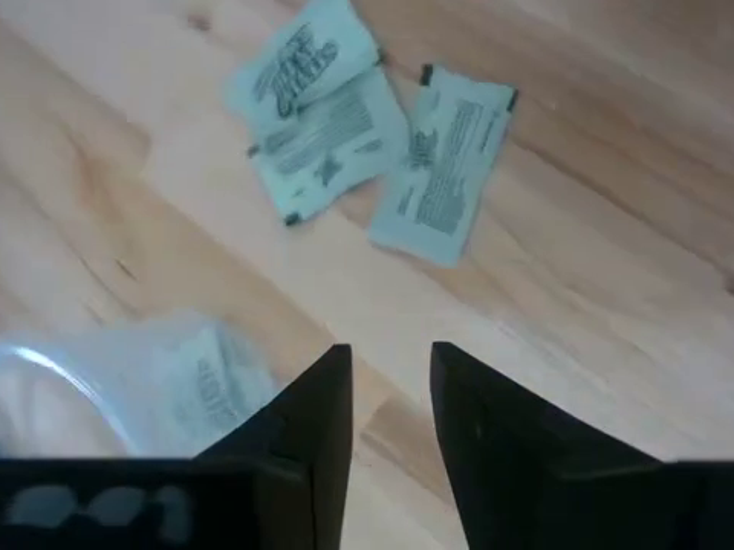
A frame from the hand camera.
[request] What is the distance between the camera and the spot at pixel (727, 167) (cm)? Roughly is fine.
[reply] Maybe 14 cm.
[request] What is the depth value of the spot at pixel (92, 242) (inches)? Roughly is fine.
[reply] 9 in.
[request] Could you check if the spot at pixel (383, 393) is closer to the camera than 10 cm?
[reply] no
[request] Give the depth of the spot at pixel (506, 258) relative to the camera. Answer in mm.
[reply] 168 mm from the camera.
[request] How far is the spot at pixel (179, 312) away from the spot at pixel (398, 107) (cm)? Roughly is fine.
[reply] About 14 cm, straight-line.
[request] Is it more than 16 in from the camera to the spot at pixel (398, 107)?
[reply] no
